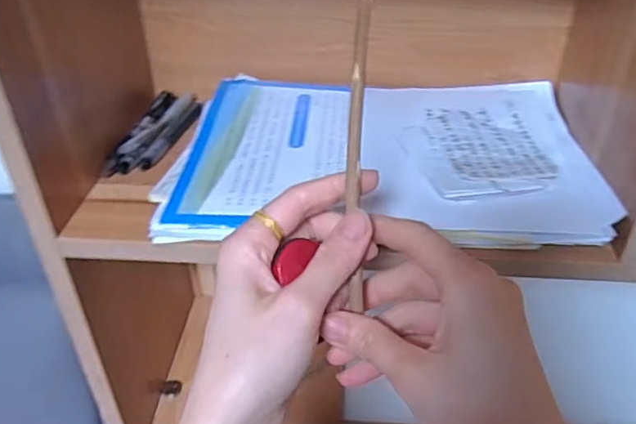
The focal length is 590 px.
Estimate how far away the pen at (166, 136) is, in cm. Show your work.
Edges: (200, 102), (140, 169)
Physical span across the line of sight ≈ 7.6 cm
Span in the image = √((200 - 140)² + (169 - 102)²) = 90 px
Depth = focal length · physical span / span in the image = 590 · 7.6 / 90 = 49.8 cm
